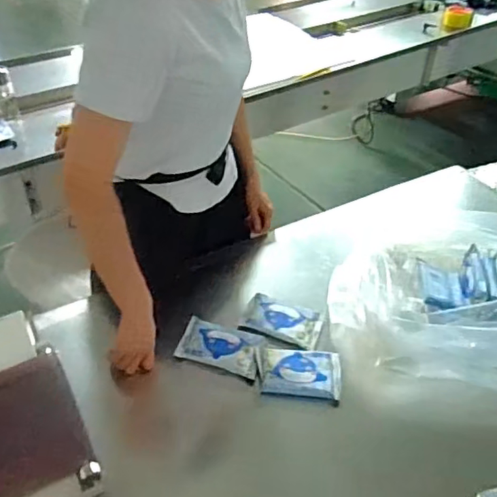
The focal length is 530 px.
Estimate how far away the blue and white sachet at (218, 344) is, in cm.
93.2
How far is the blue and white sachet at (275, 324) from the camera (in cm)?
97.6
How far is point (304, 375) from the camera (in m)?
0.879
